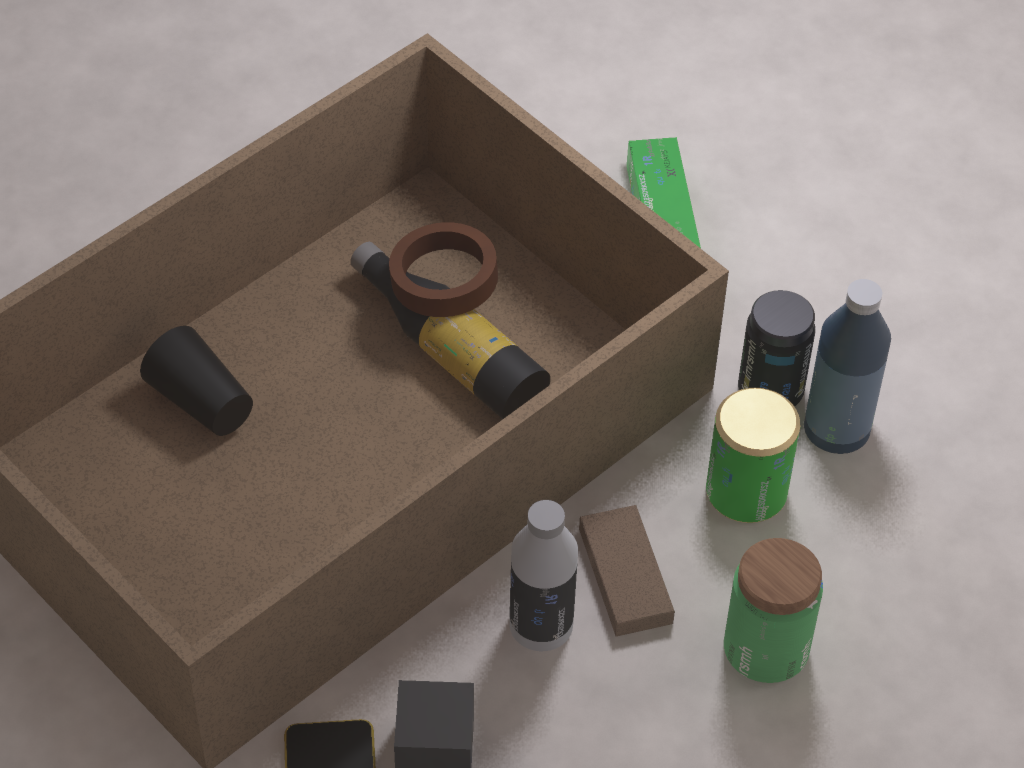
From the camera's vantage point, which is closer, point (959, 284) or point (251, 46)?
point (959, 284)

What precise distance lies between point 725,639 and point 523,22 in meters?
0.793

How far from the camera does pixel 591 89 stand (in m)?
2.478

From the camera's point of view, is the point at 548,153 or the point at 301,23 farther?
the point at 301,23

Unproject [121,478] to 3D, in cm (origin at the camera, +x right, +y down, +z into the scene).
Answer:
(-35.3, 8.5, 216.3)

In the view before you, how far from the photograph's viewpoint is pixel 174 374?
2167mm

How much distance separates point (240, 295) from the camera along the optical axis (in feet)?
7.536

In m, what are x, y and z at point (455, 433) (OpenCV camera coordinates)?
(-0.052, 0.045, 2.200)

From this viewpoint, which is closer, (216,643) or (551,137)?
(216,643)

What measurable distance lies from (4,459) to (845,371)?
726mm

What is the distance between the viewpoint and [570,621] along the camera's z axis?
2.051 metres

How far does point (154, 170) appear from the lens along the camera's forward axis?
2.399 m

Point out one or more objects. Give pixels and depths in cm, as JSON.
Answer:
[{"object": "jar", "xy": [773, 610], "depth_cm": 195.6}]

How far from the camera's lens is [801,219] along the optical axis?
237.2 centimetres

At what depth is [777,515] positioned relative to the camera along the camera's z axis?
7.064 feet

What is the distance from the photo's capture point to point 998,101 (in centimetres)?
247.6

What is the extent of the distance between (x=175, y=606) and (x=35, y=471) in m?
0.199

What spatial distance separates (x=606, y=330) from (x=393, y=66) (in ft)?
1.051
